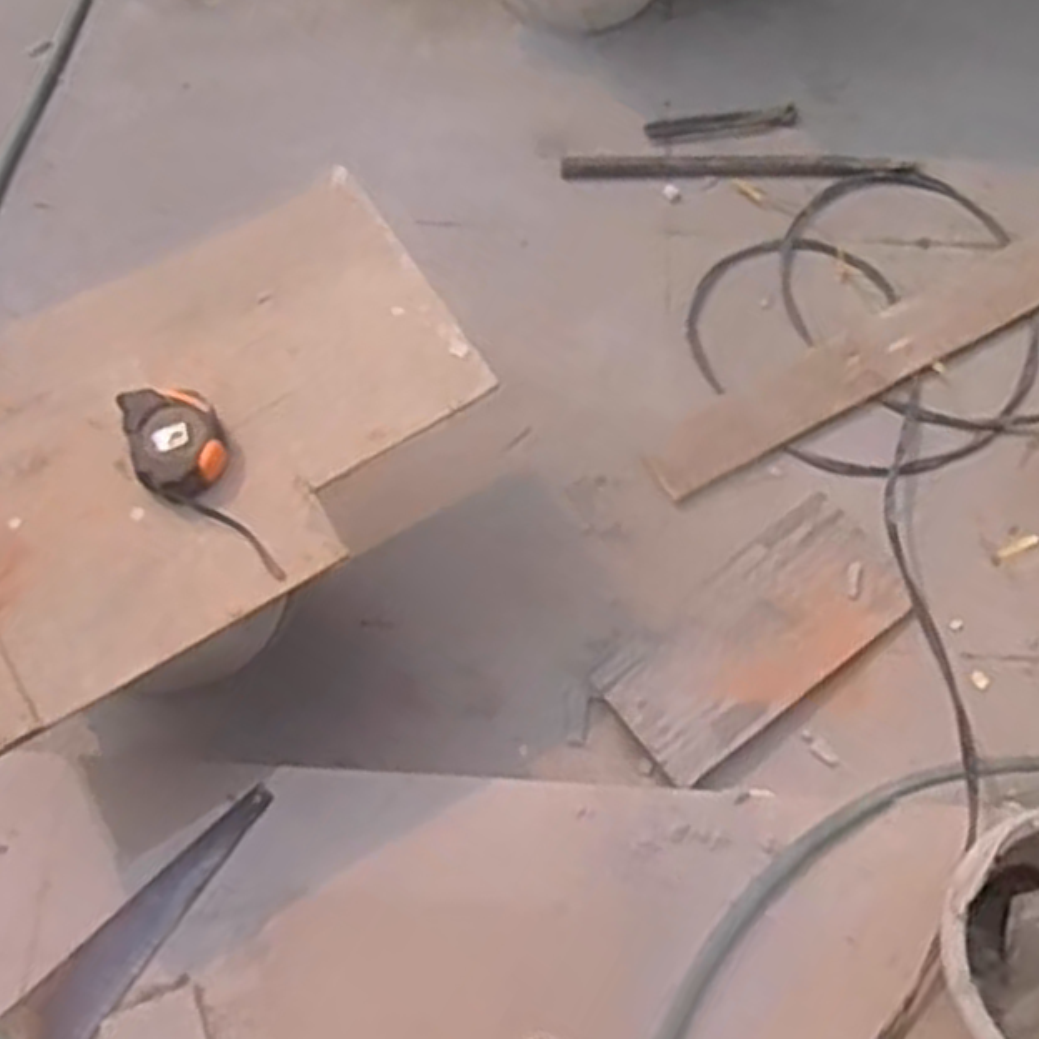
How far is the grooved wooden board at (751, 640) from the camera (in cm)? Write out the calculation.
Edge pixels: (629, 734), (873, 538)
True size ≈ 37.1 cm
Apparent size = √((873 − 629)² + (734 − 538)²) = 313 px
Focal length ≈ 1230 px
Depth = focal length × true size / apparent size = 1230 × 37.1 / 313 = 145.8 cm
